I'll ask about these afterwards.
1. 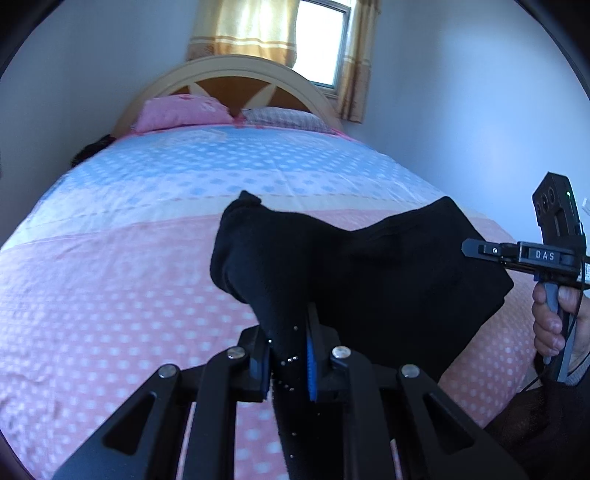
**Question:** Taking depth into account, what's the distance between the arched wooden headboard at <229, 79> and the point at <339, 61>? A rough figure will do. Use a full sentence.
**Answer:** Measured in 3D, the distance from the arched wooden headboard at <229, 79> to the point at <339, 61> is 3 ft.

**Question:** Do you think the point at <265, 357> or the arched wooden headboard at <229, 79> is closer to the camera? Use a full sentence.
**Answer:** The nearer to the camera, of the point at <265, 357> and the arched wooden headboard at <229, 79>, is the point at <265, 357>.

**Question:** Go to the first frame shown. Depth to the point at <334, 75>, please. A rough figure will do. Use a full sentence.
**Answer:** The distance from the camera to the point at <334, 75> is 5 ft.

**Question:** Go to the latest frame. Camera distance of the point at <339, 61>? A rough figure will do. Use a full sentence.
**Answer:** The camera depth at the point at <339, 61> is 5 ft.

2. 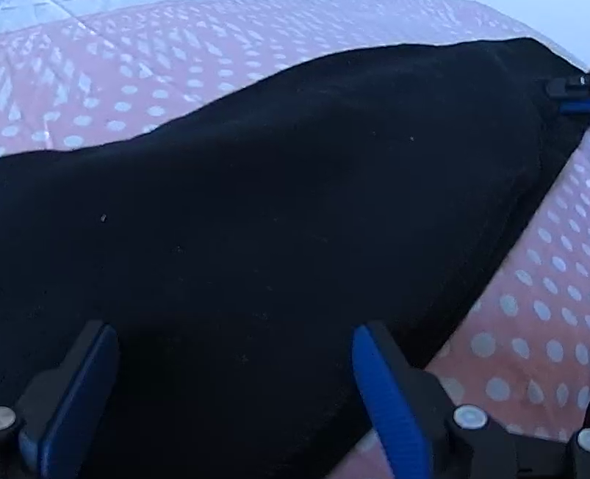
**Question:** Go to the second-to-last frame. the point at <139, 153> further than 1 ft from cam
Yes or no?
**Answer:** yes

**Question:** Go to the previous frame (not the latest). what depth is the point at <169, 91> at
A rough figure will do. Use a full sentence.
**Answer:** From the look of it, the point at <169, 91> is 4 ft from the camera.

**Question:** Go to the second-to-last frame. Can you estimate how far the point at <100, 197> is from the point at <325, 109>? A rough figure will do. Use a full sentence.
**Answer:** The real-world distance between the point at <325, 109> and the point at <100, 197> is approximately 6 ft.

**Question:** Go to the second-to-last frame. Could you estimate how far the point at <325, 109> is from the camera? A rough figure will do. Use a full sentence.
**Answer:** Seen from the camera, the point at <325, 109> lies at a depth of 5 ft.

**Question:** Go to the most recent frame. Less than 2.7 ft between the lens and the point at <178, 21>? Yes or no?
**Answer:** yes

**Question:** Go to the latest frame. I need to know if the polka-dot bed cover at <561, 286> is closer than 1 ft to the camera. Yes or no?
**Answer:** yes

